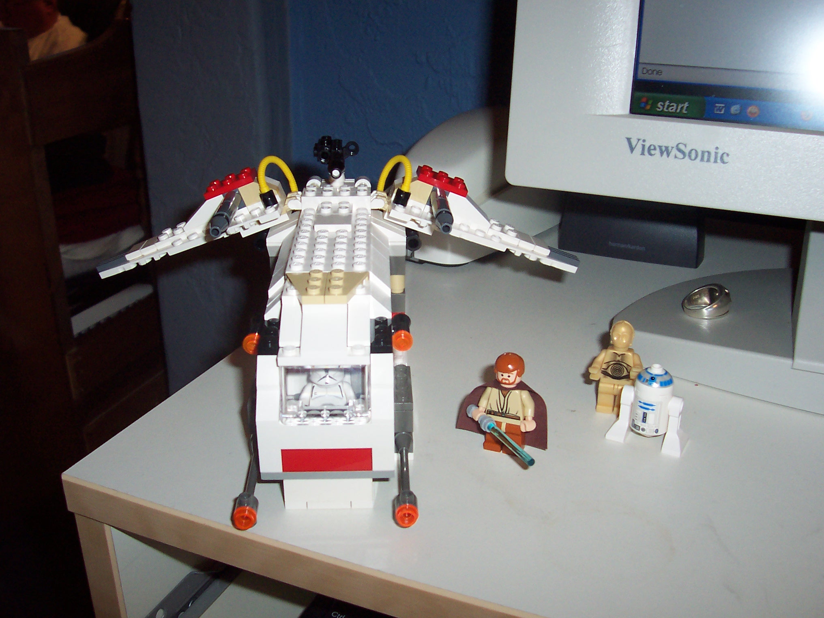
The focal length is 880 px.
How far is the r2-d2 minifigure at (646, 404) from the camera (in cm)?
35.8
